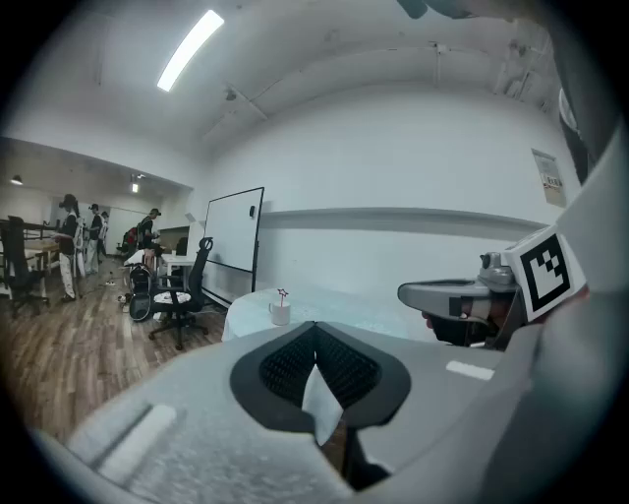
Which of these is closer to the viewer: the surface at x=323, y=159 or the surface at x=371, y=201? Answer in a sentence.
Measured from the camera, the closer of the surface at x=323, y=159 and the surface at x=371, y=201 is the surface at x=371, y=201.
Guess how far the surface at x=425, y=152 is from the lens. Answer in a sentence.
The distance from the camera to the surface at x=425, y=152 is 94.8 centimeters.
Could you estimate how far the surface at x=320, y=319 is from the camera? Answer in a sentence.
The range from the camera to the surface at x=320, y=319 is 73.1 centimeters.
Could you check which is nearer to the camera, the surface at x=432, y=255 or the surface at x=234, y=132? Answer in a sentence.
From the camera's viewpoint, the closer of the surface at x=432, y=255 and the surface at x=234, y=132 is the surface at x=432, y=255.
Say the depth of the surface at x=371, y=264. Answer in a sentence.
The image puts the surface at x=371, y=264 at a depth of 125.0 centimeters.
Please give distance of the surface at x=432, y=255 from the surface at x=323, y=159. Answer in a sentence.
The vector from the surface at x=432, y=255 to the surface at x=323, y=159 has a length of 133.5 centimeters.
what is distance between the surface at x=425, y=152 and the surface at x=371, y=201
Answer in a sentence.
The surface at x=371, y=201 lies at a distance from the surface at x=425, y=152 of about 66.2 centimeters.
